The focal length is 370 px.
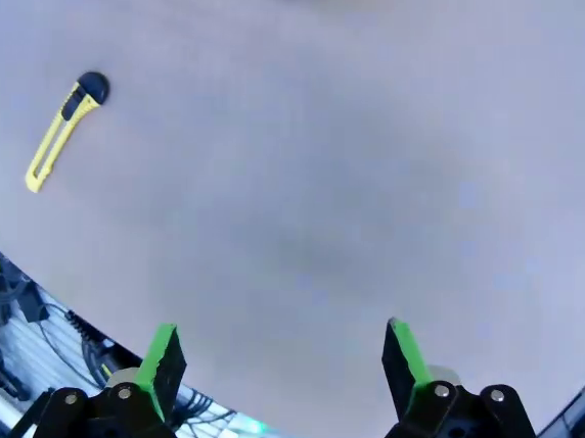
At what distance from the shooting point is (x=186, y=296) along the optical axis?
0.332 meters

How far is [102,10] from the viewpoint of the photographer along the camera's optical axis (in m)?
0.267

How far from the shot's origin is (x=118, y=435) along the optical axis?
0.082 metres

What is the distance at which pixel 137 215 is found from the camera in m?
0.315

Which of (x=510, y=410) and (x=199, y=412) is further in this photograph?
(x=199, y=412)

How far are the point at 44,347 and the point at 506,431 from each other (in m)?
0.765

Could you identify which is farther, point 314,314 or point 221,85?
point 314,314

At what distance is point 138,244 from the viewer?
32.3 centimetres

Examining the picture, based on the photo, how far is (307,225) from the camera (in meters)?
0.300

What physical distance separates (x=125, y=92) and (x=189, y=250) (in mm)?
152

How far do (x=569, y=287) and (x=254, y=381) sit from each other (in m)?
0.332

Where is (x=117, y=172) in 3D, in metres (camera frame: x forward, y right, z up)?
(0.306, -0.158, 0.042)

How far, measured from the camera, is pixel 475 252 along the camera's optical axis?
29.0 cm

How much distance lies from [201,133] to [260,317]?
17.0 cm

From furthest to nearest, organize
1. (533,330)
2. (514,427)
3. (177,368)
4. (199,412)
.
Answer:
(199,412)
(533,330)
(177,368)
(514,427)

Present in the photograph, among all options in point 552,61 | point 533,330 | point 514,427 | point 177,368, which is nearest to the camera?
point 514,427

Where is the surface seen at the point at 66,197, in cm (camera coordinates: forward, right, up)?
(32.0, -22.3, 2.1)

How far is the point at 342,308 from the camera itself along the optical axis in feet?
1.040

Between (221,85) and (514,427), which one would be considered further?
(221,85)

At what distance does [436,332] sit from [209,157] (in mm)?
254

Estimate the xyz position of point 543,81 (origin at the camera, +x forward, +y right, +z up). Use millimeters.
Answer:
(245, 212, 115)

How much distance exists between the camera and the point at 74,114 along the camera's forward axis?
0.284 meters

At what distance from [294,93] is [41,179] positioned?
0.261 meters
